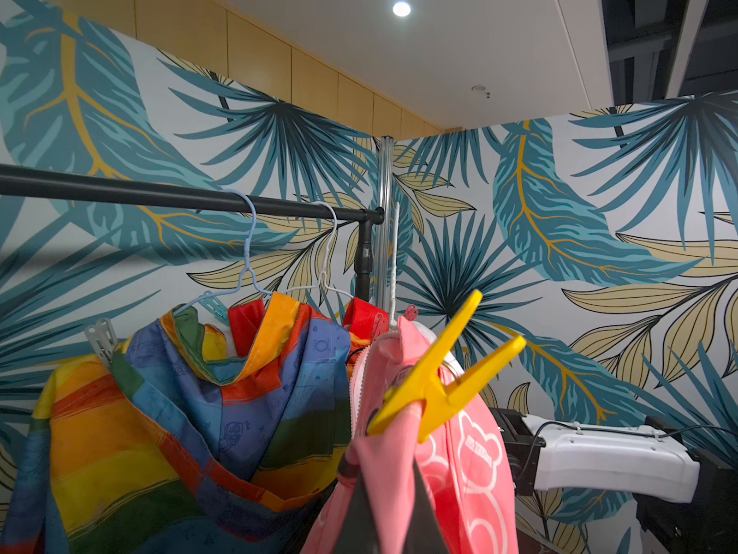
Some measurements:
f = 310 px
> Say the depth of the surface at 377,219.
~0.563 m.
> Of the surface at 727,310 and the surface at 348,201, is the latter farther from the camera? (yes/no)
Yes.
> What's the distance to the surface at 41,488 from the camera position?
~0.338 m.
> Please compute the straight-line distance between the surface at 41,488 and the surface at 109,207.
~0.370 m.
